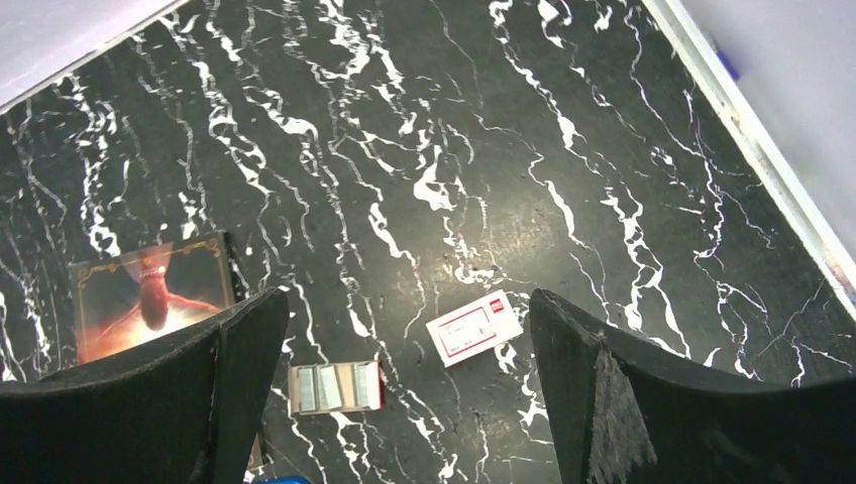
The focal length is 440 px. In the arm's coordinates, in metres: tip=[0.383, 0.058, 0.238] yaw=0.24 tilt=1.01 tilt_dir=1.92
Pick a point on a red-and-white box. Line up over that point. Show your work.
Red-and-white box: at (479, 325)
Spot straight below the gripper: (458, 300)
Gap right in the picture ≈ 0.018 m
Gap up in the picture ≈ -0.020 m
Picture right, in the arm's axes = (cos(yaw), sin(yaw)) = (cos(0.24), sin(0.24)) = (0.971, 0.238)
Picture up, in the arm's axes = (-sin(yaw), cos(yaw)) = (-0.238, 0.971)
Move = gap right * picture right + gap up * picture up = 0.018 * (0.971, 0.238) + (-0.020) * (-0.238, 0.971) = (0.022, -0.015) m
Target = tip + move = (0.383, 0.058) + (0.022, -0.015) = (0.405, 0.043) m
Length of the move = sqrt(0.022^2 + (-0.015)^2) = 0.027 m
Lined up already (within 0.02 m)? 0.027 >= 0.02, so no
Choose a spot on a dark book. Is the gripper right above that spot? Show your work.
Dark book: at (155, 289)
Spot straight below the gripper: (458, 300)
Gap right in the picture ≈ -0.270 m
Gap up in the picture ≈ 0.010 m
Picture right, in the arm's axes = (cos(yaw), sin(yaw)) = (cos(0.24), sin(0.24)) = (0.971, 0.238)
Picture up, in the arm's axes = (-sin(yaw), cos(yaw)) = (-0.238, 0.971)
Move = gap right * picture right + gap up * picture up = -0.270 * (0.971, 0.238) + 0.010 * (-0.238, 0.971) = (-0.265, -0.055) m
Target = tip + move = (0.383, 0.058) + (-0.265, -0.055) = (0.118, 0.003) m
Length of the move = sqrt((-0.265)^2 + (-0.055)^2) = 0.271 m
Lined up (within 0.02 m)? 0.271 >= 0.02, so no
